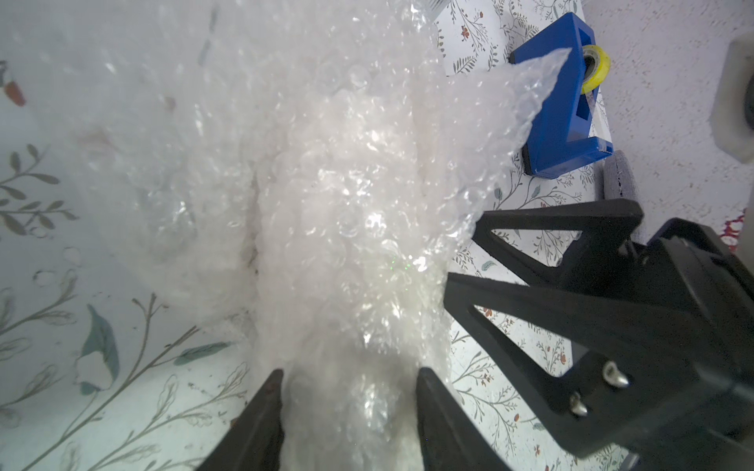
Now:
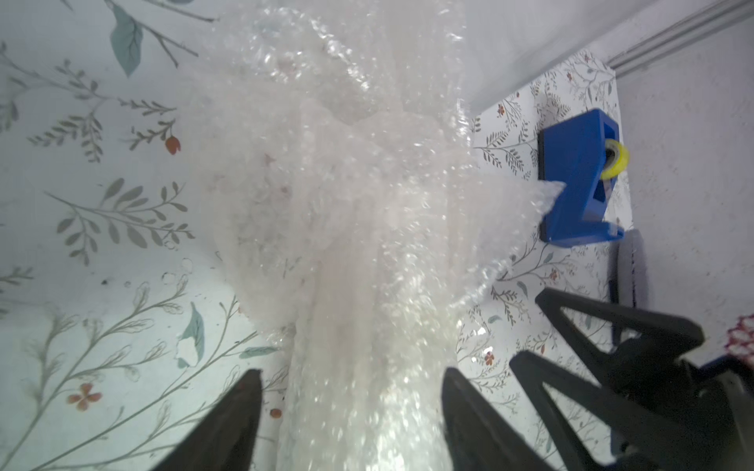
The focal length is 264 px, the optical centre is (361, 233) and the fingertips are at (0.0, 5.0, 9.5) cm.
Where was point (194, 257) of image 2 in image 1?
[82, 244]
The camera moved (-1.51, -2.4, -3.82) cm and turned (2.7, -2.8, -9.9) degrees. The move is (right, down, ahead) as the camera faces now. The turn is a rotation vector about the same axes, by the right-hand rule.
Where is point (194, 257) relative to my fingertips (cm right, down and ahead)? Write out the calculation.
Same point in image 1: (82, 244)
Lens distortion: small
With the camera's turn undone = (82, 244) rotated by (-2.7, 2.8, 9.9) degrees = (109, 211)
Disparity in x = 109 - 194 = -85 px
Pixels from centre = 109 - 361 = -252 px
Depth = (focal length * move right - pixels from centre * move ahead) / disparity = (264 * (-1.51) - (-252) * (-3.82)) / (-85) = (-398.64 - 962.64) / (-85) = -1361.28 / (-85) = 16.0 cm
Right of the camera = (x - centre x) * depth / focal length = (194 - 361) * 16.0 / 264 = -10.1 cm
Down from the camera = (y - centre y) * depth / focal length = (257 - 233) * 16.0 / 264 = 1.5 cm
Offset = (right, down, depth) - fingertips = (-10.1, 1.5, 16.0) - (0.0, 5.0, 9.5) = (-10.1, -3.5, 6.5) cm
Between the fingers? no
